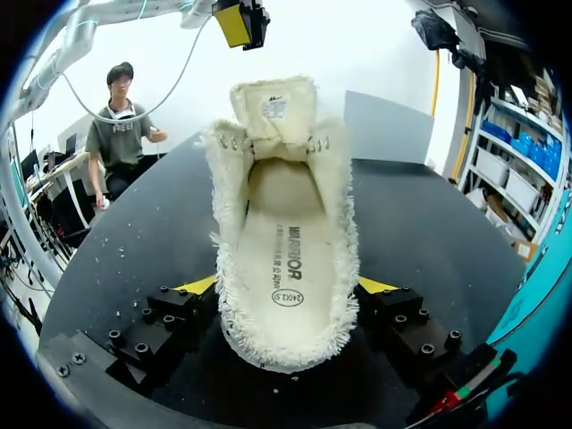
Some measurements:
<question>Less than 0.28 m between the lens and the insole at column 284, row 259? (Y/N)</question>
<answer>Y.</answer>
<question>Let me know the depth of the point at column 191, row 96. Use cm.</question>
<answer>From where the picture was taken, the point at column 191, row 96 is about 117.2 cm away.</answer>
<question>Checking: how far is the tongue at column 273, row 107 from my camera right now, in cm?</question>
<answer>Relative to the camera, the tongue at column 273, row 107 sits at a depth of 16.1 cm.</answer>
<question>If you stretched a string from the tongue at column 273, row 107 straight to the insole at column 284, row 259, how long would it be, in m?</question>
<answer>The real-world distance between the tongue at column 273, row 107 and the insole at column 284, row 259 is approximately 0.138 m.</answer>
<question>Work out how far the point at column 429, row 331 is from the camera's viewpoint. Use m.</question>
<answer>Seen from the camera, the point at column 429, row 331 lies at a depth of 0.047 m.</answer>
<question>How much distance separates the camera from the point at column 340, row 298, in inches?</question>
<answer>The z-distance from the camera to the point at column 340, row 298 is 3.3 in.</answer>
